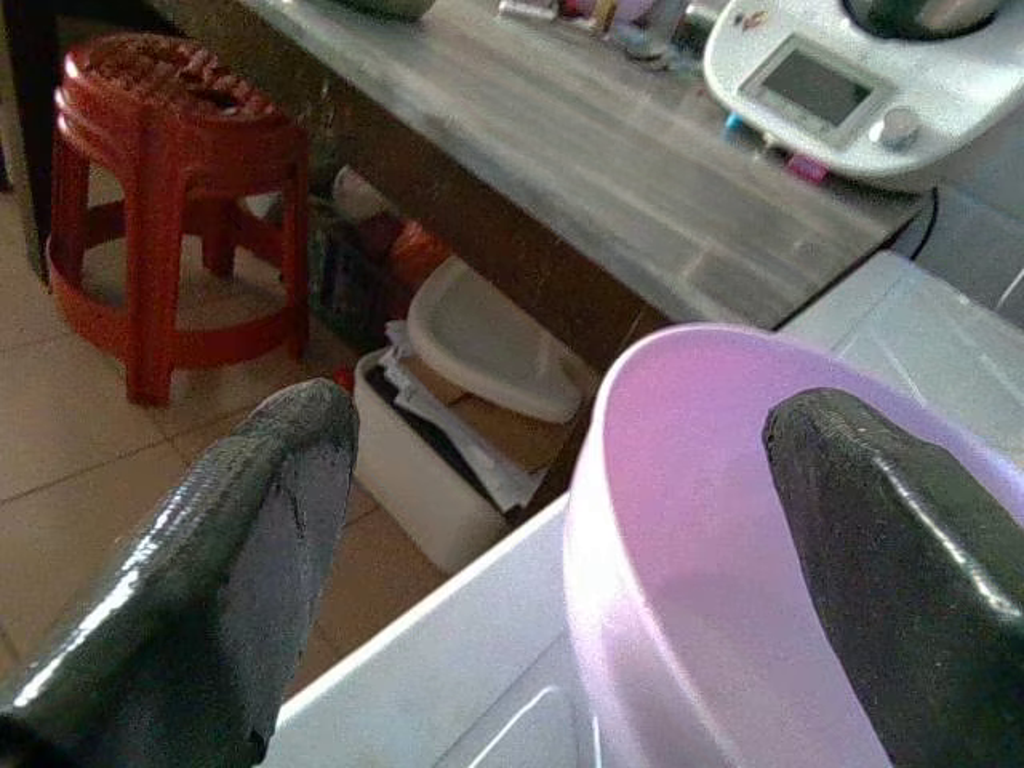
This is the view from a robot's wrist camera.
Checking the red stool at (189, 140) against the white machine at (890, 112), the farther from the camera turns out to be the red stool.
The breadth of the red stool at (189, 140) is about 37.7 cm.
